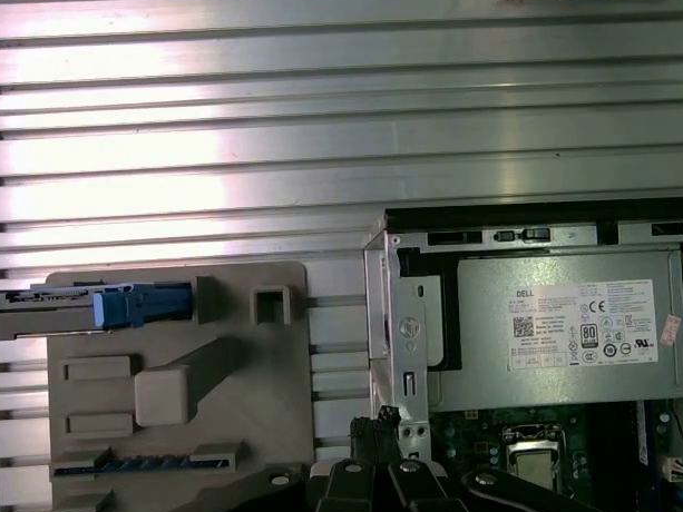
Please estimate how far the disk at (46,307) lies from the spot at pixel (47,19). Measure in cm.
about 30.5cm
Give me the range from the camera to the disk at (46,307). Measure in cm.
about 22.2cm
Work out how far the spot at pixel (176,454) is from the camera's viewpoint. Measure in cm.
about 36.1cm
If I drew a straight line from the spot at pixel (474,361) to the spot at pixel (81,78), how long would it be? Measure in cm.
about 39.6cm
the camera and the spot at pixel (474,361) less than 30cm apart?
yes
